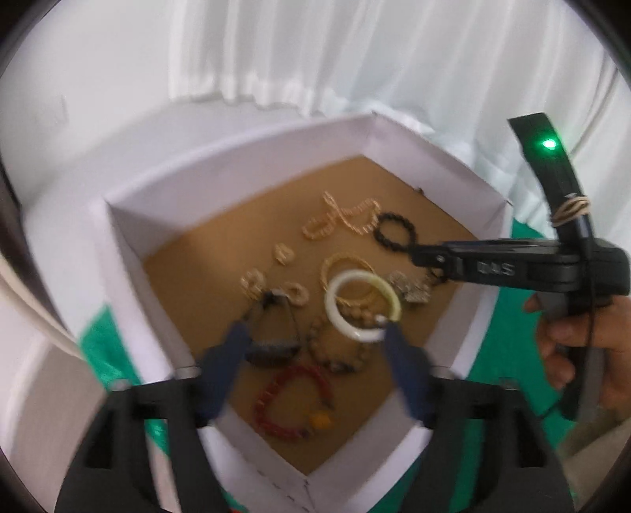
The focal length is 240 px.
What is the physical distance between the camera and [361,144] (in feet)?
1.44

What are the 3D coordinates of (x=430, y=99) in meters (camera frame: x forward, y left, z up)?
(0.446, -0.284, 0.392)

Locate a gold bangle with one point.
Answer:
[325,270]

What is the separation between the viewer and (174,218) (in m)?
0.25

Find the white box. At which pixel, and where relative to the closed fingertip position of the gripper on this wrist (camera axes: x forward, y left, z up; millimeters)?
(130, 315), offset (-17, 109, 2)

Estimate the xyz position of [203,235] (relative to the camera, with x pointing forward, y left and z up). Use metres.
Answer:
(0.281, 0.136, 0.032)

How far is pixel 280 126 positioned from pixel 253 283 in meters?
0.21

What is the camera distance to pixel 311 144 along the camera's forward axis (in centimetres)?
34.6

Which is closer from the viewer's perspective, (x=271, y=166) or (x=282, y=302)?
(x=282, y=302)

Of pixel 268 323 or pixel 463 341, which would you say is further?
pixel 268 323

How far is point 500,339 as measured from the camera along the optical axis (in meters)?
0.26

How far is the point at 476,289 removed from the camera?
199 millimetres

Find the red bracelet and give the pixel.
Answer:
(292, 402)

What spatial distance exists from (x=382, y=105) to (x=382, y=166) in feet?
0.71

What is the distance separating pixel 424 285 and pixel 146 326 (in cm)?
29.2

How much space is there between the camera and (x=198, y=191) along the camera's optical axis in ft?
0.84

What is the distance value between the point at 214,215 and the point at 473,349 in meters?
0.32

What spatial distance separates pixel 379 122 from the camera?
0.40 metres

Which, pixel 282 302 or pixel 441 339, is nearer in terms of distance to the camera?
pixel 441 339

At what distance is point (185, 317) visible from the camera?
217 millimetres

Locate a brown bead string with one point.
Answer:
[335, 347]
